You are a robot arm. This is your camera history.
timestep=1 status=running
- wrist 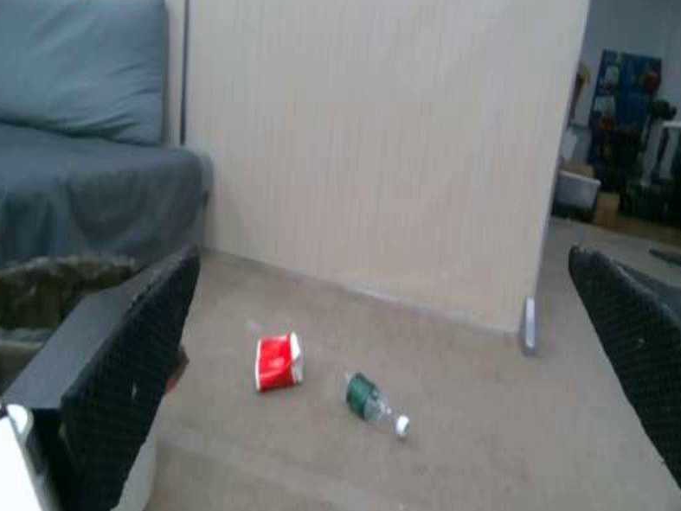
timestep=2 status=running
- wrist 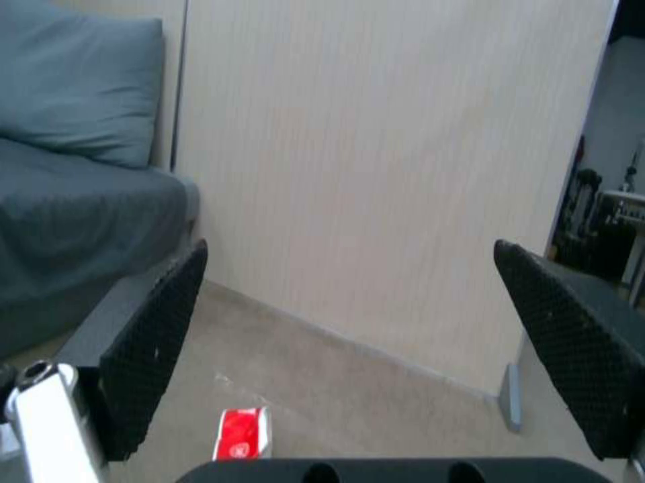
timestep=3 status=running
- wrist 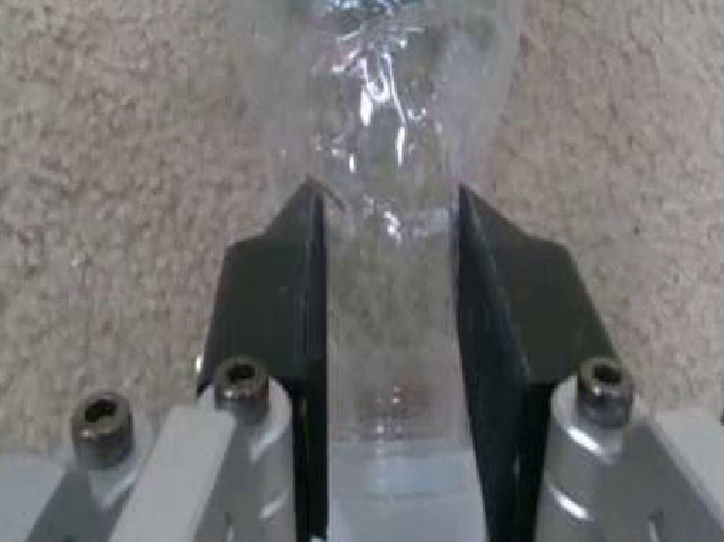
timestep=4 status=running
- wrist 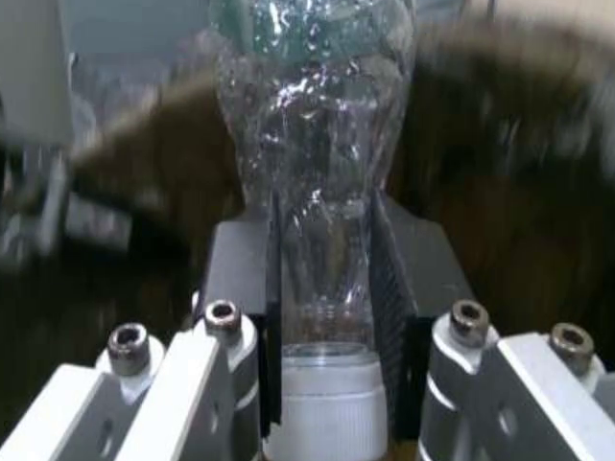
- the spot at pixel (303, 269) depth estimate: 12.0 centimetres
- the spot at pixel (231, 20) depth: 12.4 centimetres
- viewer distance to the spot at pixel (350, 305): 12.2 centimetres
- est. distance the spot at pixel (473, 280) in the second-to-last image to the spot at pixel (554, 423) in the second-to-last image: 3.1 centimetres
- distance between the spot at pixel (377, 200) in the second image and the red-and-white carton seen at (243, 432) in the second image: 69.7 centimetres
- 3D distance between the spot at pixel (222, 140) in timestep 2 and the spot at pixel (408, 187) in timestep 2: 68.7 centimetres
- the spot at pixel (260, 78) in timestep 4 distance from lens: 12.2 centimetres
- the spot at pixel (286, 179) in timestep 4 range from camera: 12.0 centimetres
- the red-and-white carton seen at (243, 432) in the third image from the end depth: 65.0 centimetres
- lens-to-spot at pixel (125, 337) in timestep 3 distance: 14.4 centimetres
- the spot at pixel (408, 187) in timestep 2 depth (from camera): 108.5 centimetres
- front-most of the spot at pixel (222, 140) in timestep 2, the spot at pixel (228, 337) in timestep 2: The spot at pixel (228, 337) in timestep 2
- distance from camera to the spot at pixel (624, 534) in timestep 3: 8.2 centimetres
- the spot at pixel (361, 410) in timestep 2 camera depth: 90.4 centimetres
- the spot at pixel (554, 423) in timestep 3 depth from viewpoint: 8.6 centimetres
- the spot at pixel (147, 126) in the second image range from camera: 117.6 centimetres
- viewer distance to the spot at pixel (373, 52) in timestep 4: 12.2 centimetres
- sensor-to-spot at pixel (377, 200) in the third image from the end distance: 111.6 centimetres
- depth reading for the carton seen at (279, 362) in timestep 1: 96.3 centimetres
